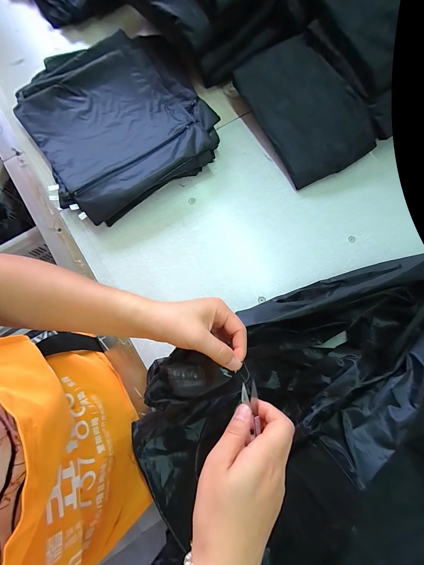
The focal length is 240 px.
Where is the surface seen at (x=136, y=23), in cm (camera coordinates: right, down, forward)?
(-18.0, -61.6, 56.7)

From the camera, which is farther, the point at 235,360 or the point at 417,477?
the point at 417,477

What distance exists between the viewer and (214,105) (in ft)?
1.745

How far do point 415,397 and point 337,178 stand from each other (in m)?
0.412

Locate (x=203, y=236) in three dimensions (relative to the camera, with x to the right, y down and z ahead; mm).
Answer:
(-16, -90, 467)

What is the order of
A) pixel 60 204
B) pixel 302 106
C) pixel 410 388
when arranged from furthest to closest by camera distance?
pixel 302 106 > pixel 60 204 > pixel 410 388

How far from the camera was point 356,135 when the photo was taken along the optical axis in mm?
499

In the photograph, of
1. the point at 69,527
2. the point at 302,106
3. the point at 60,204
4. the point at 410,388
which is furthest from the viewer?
the point at 302,106

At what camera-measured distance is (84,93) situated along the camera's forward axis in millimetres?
511

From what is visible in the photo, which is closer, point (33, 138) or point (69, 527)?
point (69, 527)

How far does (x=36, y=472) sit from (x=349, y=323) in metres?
0.415

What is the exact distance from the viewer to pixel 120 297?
0.258 metres

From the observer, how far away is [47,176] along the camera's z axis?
1.589 ft

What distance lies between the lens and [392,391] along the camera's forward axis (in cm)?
35.5

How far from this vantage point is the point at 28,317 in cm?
26.2

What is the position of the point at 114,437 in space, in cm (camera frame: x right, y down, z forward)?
(-12.5, 20.0, 30.8)

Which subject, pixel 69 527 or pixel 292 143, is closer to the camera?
pixel 69 527

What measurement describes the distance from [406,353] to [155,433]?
40.6cm

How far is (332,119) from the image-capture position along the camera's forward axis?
1.655 ft

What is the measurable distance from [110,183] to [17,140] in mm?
258

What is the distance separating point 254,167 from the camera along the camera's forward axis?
1.666ft

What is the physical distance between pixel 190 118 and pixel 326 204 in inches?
13.03

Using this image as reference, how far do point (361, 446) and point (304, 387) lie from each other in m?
0.104
